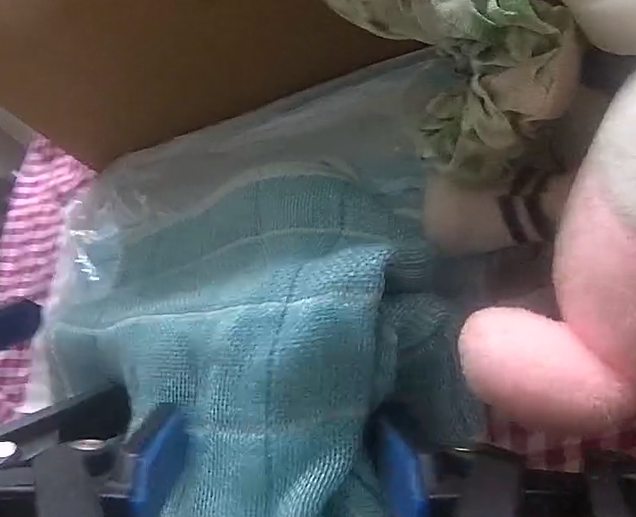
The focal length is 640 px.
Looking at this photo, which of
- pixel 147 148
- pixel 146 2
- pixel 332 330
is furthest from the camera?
pixel 147 148

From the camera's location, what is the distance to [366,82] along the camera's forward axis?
205 millimetres

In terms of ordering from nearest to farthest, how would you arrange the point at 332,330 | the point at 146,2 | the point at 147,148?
the point at 332,330, the point at 146,2, the point at 147,148

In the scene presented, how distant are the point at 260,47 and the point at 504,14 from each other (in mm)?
101

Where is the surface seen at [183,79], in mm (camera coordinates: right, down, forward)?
(-49, -66, 226)

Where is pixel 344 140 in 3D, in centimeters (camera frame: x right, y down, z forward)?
(0.8, -3.7, 19.9)

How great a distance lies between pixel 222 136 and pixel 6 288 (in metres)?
0.155

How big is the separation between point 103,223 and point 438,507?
0.643ft

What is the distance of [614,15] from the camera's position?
0.104 meters

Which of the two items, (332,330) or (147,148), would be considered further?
(147,148)

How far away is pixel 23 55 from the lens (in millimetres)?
222

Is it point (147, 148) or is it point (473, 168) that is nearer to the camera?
point (473, 168)

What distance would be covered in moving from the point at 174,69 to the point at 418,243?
4.58 inches

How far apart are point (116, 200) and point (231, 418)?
14.8 cm

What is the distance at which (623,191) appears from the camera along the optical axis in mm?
96

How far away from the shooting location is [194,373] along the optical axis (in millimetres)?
151

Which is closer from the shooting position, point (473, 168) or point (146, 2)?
point (473, 168)

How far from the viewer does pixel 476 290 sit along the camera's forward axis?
0.166 meters

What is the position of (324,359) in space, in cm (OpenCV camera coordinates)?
(0.1, 2.2, 13.8)

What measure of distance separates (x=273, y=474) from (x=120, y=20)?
0.516 feet

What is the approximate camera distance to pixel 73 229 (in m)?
0.267

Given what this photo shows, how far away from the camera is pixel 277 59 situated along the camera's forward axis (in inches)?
8.28

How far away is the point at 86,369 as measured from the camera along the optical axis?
0.190 meters
